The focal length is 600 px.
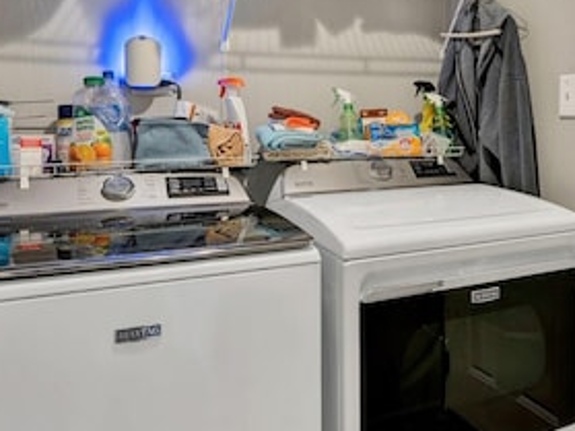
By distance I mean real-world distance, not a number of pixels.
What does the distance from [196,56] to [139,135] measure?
343 mm

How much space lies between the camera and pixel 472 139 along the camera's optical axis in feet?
6.60

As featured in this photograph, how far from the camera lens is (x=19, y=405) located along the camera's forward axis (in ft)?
4.29

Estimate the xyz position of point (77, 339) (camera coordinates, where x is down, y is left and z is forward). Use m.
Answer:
(0.22, 0.38, 1.32)

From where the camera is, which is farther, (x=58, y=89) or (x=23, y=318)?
(x=58, y=89)

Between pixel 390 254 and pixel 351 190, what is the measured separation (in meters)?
0.55

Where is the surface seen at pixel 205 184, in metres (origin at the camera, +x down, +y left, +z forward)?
(-0.10, 0.22, 1.86)

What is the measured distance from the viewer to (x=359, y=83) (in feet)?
7.26

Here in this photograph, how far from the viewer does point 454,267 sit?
1477 millimetres

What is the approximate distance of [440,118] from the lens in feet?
6.74

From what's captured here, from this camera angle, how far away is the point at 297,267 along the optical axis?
1.43 meters

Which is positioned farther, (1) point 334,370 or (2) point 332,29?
(2) point 332,29

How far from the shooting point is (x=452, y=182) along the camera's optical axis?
6.76 feet

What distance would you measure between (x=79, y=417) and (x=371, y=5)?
1.59 meters

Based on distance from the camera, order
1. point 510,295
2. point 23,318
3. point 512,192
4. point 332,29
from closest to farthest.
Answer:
point 23,318 → point 510,295 → point 512,192 → point 332,29

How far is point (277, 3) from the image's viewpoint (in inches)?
82.0

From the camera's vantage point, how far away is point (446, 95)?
2128mm

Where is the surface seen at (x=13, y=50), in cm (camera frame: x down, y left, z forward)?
(-49, 76, 191)

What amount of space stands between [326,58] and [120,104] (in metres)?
0.70

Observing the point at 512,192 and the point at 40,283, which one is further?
the point at 512,192

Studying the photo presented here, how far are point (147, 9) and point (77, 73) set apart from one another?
287mm

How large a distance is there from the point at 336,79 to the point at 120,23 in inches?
28.7

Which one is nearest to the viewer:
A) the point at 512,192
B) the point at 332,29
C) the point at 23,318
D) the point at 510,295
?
the point at 23,318
